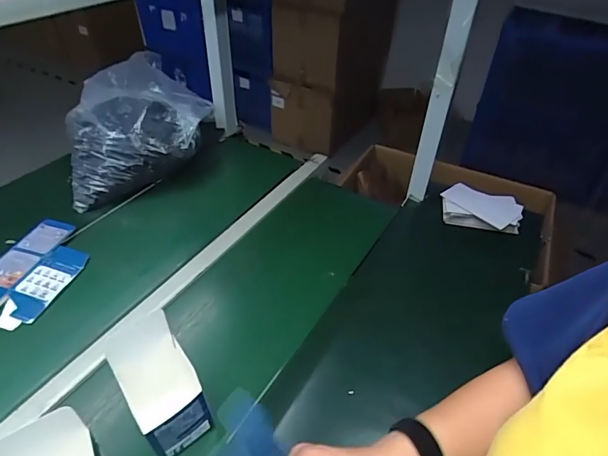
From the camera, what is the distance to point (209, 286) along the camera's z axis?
82.5cm

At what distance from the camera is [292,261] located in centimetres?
97.7

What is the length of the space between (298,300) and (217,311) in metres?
0.206

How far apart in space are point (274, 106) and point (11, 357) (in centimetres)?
178.7

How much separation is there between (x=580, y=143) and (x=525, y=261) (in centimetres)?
136.7

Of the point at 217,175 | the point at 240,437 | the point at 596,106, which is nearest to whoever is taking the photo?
the point at 240,437

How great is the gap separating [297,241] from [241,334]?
0.852 ft

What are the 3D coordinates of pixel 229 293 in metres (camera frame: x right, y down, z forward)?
(-0.156, 0.137, 0.860)

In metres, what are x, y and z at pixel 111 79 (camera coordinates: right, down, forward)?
(-0.469, -0.362, 1.006)

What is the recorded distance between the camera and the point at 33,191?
0.904 meters

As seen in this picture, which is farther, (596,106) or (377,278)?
(596,106)

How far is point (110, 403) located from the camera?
0.592 m

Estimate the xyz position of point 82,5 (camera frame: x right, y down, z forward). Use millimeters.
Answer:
(-233, -234, 435)

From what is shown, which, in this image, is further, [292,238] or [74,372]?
[292,238]

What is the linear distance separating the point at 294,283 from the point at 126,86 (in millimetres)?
649

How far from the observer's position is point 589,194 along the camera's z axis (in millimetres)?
1902

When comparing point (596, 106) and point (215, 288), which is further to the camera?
point (596, 106)

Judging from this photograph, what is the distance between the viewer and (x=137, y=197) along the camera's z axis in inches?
38.12

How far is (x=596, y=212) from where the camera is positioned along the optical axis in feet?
6.439

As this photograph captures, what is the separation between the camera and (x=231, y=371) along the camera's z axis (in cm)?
81.5

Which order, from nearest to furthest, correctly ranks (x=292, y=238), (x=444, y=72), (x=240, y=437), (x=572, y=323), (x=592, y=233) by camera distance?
(x=572, y=323) < (x=240, y=437) < (x=444, y=72) < (x=292, y=238) < (x=592, y=233)

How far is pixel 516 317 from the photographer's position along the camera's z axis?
15.39 inches

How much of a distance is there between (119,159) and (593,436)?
909 mm
